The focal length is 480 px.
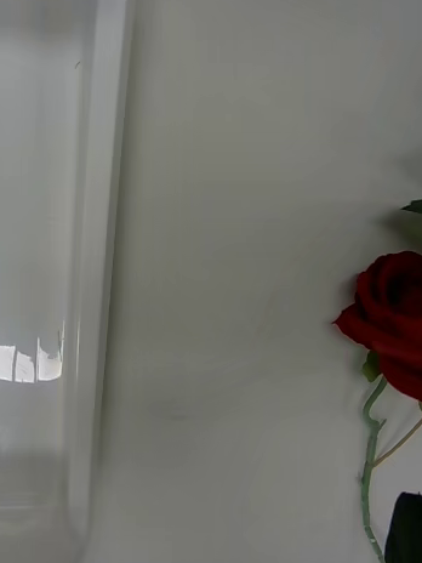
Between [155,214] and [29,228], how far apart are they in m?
0.070

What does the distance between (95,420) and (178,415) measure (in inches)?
2.26

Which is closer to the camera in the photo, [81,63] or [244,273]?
[81,63]

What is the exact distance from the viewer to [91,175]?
0.229 meters

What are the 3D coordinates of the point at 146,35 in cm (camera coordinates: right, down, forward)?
(-3.3, -12.5, 23.7)

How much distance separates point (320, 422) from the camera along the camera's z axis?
0.364m

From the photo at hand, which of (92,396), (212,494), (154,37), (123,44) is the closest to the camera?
(123,44)

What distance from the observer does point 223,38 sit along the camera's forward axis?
0.247 metres

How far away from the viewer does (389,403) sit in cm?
37.4

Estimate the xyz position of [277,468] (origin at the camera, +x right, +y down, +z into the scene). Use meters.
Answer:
(0.051, 0.145, 0.372)

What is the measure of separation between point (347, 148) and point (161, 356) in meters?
0.172

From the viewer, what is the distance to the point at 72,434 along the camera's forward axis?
11.28 inches

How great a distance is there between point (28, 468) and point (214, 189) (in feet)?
0.712

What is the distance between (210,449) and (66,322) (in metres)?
0.149

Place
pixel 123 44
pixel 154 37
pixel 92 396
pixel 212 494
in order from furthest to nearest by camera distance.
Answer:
pixel 212 494 > pixel 92 396 > pixel 154 37 > pixel 123 44

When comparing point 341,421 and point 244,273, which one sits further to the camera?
point 341,421

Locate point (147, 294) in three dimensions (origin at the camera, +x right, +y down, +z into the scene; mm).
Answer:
(-39, 8, 290)

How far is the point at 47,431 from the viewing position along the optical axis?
300 mm

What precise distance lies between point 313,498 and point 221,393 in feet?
0.457

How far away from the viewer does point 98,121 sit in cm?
21.4

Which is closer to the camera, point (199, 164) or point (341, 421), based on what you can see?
point (199, 164)

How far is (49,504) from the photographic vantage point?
0.319 meters

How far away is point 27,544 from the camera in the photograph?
288 millimetres
